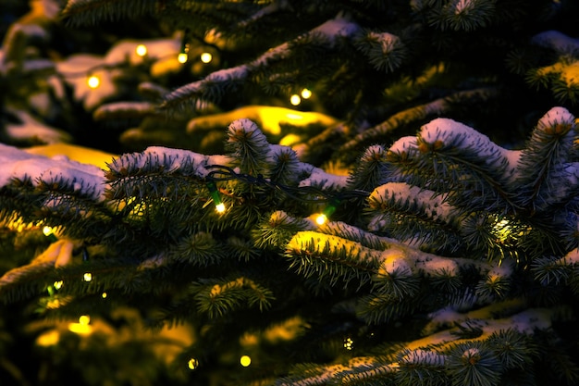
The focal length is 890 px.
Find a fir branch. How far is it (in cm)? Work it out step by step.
Location: (417, 116)
Edge pixels: (339, 149), (493, 88)
Span in the image = sqrt((493 - 339)**2 + (149 - 88)**2) = 166 px
Actual span ~ 25.3 cm
Depth = focal length * actual span / span in the image = 890 * 25.3 / 166 = 135.6 cm
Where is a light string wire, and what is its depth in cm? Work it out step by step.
Location: (283, 189)
Edge pixels: (209, 172), (366, 196)
Span in the image = sqrt((366 - 209)**2 + (196 - 172)**2) = 159 px
Actual span ~ 19.8 cm
Depth = focal length * actual span / span in the image = 890 * 19.8 / 159 = 110.8 cm
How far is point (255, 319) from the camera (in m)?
1.31
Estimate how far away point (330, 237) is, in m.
1.09
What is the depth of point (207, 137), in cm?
166.8
